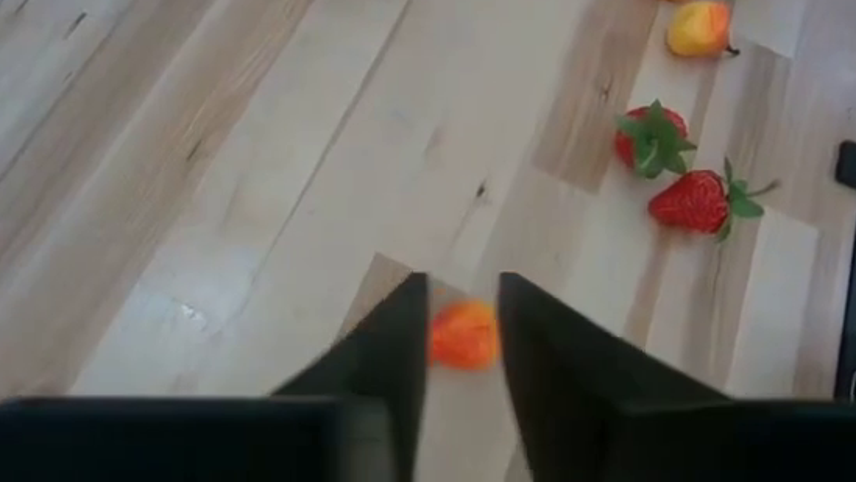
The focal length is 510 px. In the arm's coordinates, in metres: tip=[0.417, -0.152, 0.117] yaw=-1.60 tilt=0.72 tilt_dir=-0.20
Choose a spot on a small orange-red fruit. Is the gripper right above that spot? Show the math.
Small orange-red fruit: at (465, 337)
Spot straight below the gripper: (407, 346)
Offset right in the picture ≈ 0.021 m
Offset up in the picture ≈ 0.002 m
Picture right, in the arm's axes = (cos(yaw), sin(yaw)) = (cos(-1.60), sin(-1.60)) = (-0.029, -1.000)
Picture up, in the arm's axes = (-sin(yaw), cos(yaw)) = (1.000, -0.029)
Move = offset right · picture right + offset up · picture up = 0.021 · (-0.029, -1.000) + 0.002 · (1.000, -0.029) = (0.001, -0.021) m
New position = tip + move = (0.417, -0.152) + (0.001, -0.021) = (0.418, -0.173) m
Distance to move = √(0.001² + (-0.021)²) = 0.021 m
Lined up (within 0.02 m)? 0.021 ≥ 0.02, so no
